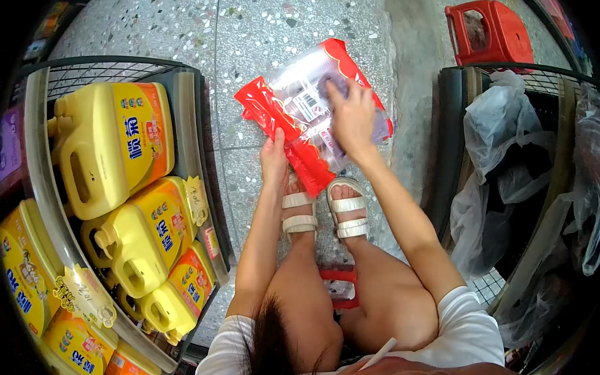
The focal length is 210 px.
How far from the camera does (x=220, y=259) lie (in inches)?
21.43

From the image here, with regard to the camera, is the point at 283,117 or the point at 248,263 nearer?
the point at 248,263

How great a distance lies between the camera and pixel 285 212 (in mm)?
574

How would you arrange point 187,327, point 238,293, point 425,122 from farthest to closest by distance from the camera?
point 425,122 → point 187,327 → point 238,293

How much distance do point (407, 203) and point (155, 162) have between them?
480 millimetres

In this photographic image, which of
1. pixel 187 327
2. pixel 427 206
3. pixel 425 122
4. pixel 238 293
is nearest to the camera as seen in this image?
pixel 238 293

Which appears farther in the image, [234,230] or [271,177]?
[234,230]

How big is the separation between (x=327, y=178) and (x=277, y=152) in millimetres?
125

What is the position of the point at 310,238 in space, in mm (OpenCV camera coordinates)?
(28, 136, 534)

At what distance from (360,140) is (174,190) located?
0.391 meters

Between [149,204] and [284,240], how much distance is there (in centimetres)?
46.2

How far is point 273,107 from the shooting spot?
39.1 cm

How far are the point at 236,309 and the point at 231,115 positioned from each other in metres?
0.471

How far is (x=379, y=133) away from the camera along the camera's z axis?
1.311ft

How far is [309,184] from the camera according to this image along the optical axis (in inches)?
18.59

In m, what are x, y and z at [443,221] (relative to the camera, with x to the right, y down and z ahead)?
(0.434, 0.102, 0.504)

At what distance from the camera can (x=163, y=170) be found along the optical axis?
14.26 inches

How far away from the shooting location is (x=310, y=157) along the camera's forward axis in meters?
0.427

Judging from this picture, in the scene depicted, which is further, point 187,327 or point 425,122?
point 425,122

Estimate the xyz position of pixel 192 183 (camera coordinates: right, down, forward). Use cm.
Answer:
(-25.2, -0.9, 43.3)

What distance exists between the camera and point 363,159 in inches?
13.50

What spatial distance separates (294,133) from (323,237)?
0.394 meters

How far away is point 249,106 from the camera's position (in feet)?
1.302
